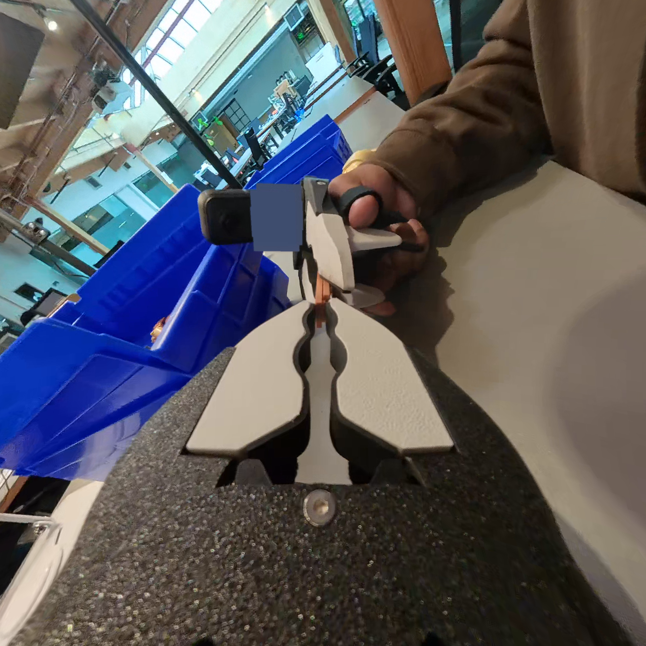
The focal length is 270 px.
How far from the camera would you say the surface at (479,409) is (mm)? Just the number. 73
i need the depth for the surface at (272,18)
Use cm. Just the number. 476.1
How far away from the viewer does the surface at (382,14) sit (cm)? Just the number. 116.0
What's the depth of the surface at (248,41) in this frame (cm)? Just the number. 492.9
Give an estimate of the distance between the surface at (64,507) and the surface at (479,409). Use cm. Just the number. 58.3
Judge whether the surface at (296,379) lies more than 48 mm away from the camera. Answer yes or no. yes
